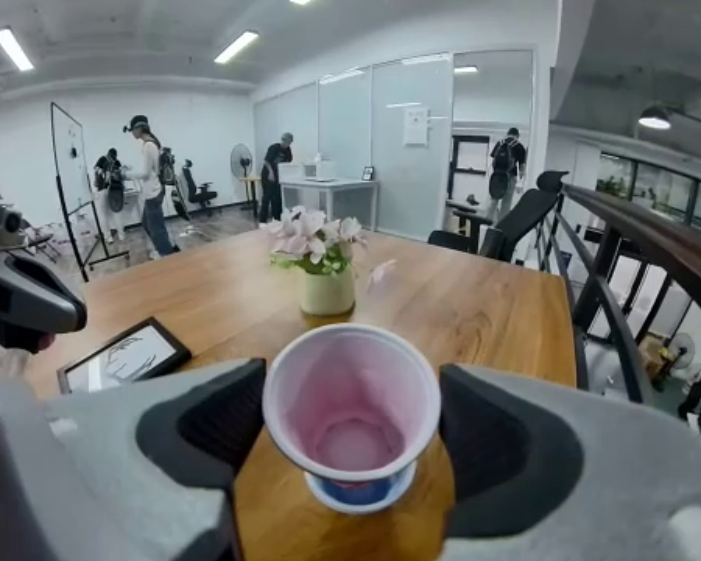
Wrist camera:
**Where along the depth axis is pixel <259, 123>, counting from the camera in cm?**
425.6 cm

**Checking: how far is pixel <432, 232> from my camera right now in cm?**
187.3 cm

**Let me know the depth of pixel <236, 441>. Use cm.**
6.9 cm

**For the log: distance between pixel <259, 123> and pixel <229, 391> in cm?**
576.3 cm

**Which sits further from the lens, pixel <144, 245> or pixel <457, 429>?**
Pixel <144, 245>

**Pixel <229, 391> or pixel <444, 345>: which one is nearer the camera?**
Pixel <229, 391>

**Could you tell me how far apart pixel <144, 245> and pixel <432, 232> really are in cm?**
379.4 cm

